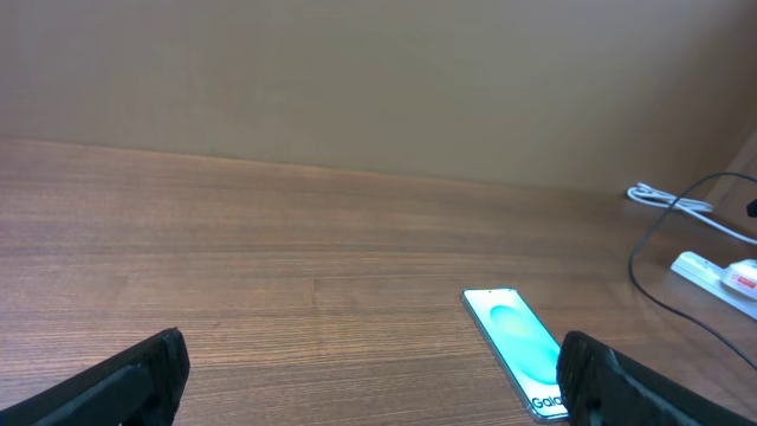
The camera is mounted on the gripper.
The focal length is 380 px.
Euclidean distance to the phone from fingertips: 305 mm
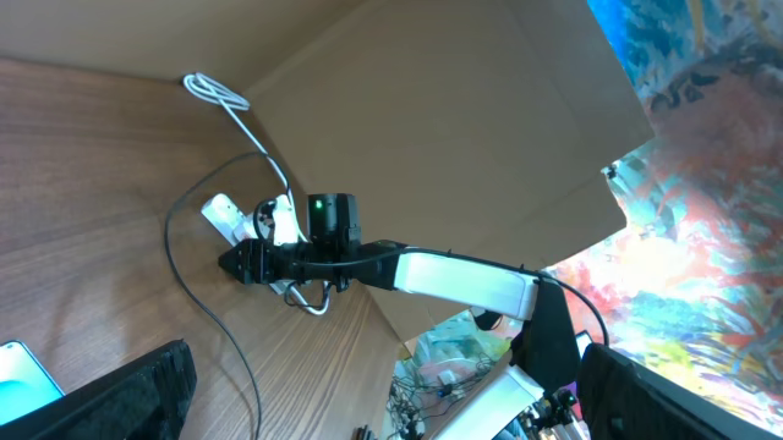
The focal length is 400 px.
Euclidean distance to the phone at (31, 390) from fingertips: 396 mm
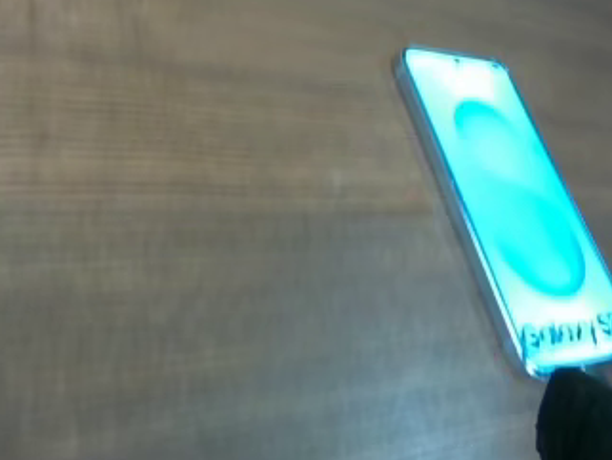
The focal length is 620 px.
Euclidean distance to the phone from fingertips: 184 mm
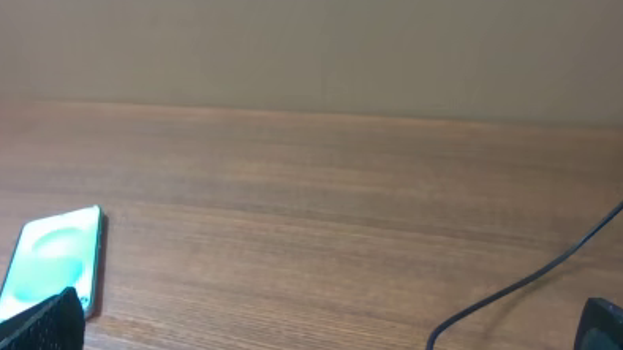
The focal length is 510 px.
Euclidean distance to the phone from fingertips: 392 mm
